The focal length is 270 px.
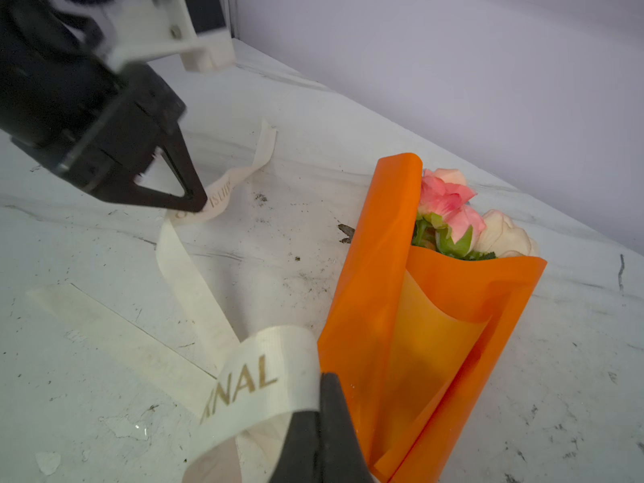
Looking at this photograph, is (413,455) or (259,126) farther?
(259,126)

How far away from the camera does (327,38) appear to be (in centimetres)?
52.1

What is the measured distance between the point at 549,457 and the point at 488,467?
0.058 meters

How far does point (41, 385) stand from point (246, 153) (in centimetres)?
31.7

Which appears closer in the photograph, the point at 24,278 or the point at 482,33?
the point at 24,278

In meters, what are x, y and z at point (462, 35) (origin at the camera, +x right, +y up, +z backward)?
(0.206, 0.285, -0.395)

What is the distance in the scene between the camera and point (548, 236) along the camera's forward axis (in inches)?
15.37

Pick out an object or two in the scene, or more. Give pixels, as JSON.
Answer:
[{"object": "small brown scrap", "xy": [347, 232]}]

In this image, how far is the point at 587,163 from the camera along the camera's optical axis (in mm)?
389

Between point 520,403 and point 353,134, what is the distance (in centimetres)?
40.0

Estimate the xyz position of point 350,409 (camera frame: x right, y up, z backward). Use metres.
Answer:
(0.019, -0.102, -0.180)

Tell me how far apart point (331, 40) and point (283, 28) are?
126mm

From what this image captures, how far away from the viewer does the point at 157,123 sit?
148 millimetres

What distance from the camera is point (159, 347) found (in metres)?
0.238

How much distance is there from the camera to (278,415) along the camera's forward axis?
7.8 cm

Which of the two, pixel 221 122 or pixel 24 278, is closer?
pixel 24 278

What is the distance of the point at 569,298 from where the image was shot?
1.098 feet

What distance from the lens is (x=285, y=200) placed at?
35.9 centimetres
